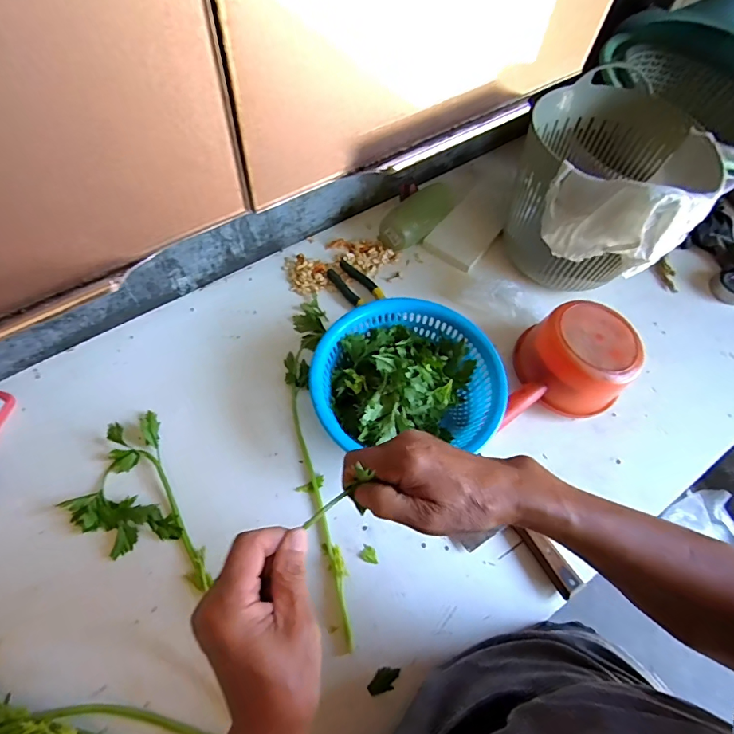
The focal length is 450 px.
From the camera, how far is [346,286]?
0.768 m

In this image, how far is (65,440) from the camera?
620mm

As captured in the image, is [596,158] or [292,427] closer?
[292,427]

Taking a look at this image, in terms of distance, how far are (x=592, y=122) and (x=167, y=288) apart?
29.45 inches

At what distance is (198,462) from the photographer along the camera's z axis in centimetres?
61.5

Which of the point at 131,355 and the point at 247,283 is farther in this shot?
the point at 247,283

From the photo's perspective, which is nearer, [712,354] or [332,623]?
[332,623]

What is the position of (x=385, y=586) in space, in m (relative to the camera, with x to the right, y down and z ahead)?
(0.022, 0.276, 0.565)

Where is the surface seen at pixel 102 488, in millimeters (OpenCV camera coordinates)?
(-351, 160, 587)

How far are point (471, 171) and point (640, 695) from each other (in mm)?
868

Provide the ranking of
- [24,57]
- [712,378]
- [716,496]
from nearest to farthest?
[24,57]
[712,378]
[716,496]

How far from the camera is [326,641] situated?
0.524m

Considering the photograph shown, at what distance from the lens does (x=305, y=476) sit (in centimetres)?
62.0

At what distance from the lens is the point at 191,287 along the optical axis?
0.749 m

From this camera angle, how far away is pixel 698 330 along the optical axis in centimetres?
79.5

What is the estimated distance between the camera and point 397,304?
0.678 metres

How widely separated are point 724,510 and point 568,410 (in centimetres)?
119.8

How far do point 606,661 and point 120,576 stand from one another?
0.540 m

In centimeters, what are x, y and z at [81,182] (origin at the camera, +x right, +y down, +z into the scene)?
(-45.1, -29.0, 71.1)

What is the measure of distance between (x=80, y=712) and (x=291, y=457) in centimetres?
35.7

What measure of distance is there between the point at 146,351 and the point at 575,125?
0.790 meters

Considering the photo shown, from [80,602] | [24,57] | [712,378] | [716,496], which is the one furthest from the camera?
[716,496]

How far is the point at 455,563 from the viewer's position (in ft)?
1.919
